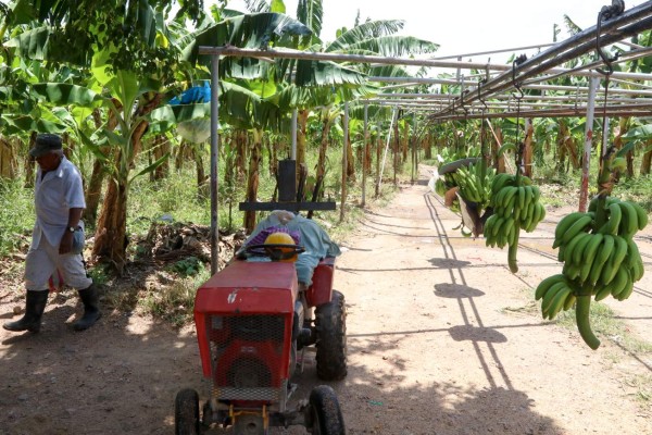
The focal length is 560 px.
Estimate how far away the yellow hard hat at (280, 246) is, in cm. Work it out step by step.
Opposite edges: (264, 246), (297, 247)
True size: about 24.0 cm
Size in pixels = sqrt((297 - 264)^2 + (247 - 246)^2) = 33 px
Distance from the camera = focal length * true size / size in pixels = 560 * 24.0 / 33 = 407.3 cm
